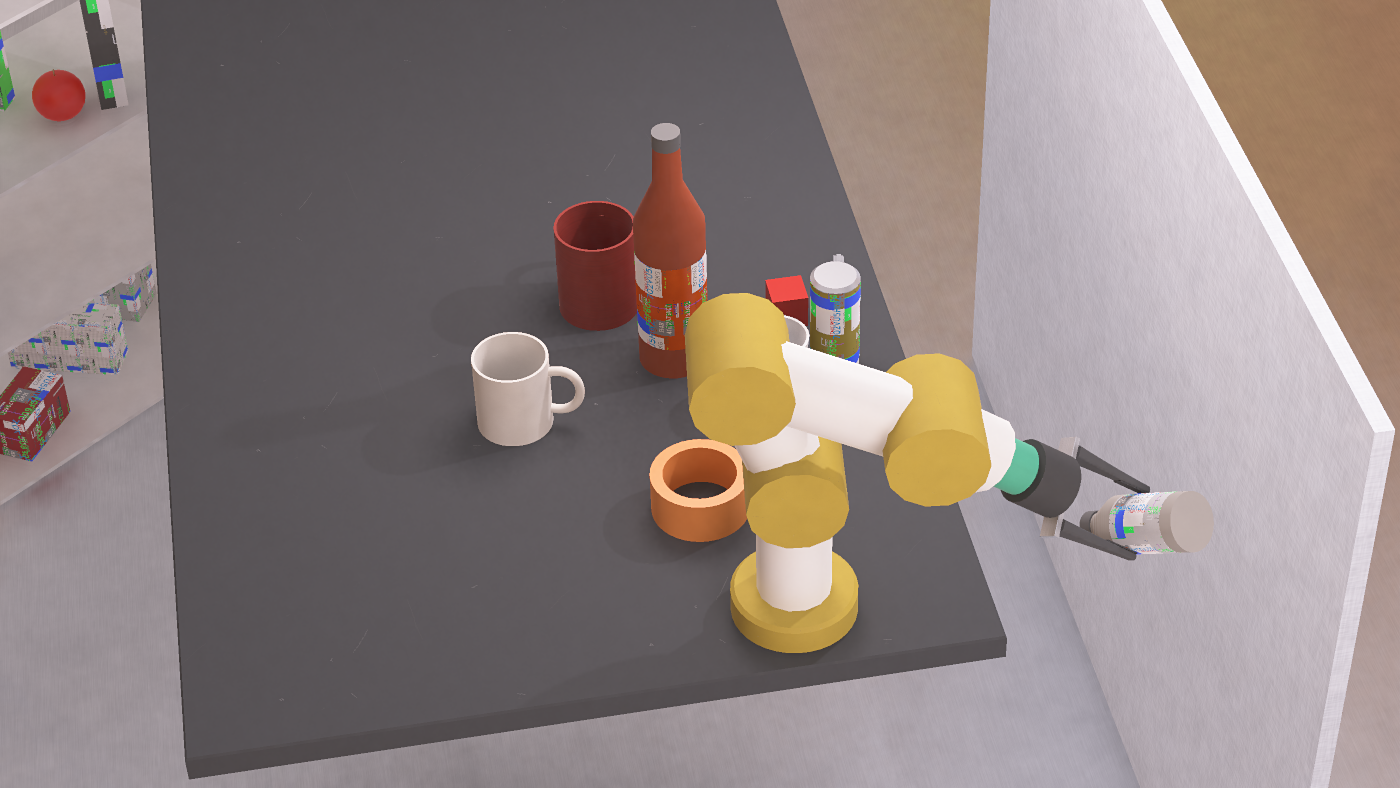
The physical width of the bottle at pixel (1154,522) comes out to 0.06 metres.
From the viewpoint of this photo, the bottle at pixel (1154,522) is 2.68 metres away.
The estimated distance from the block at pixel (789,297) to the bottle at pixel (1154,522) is 0.58 metres.
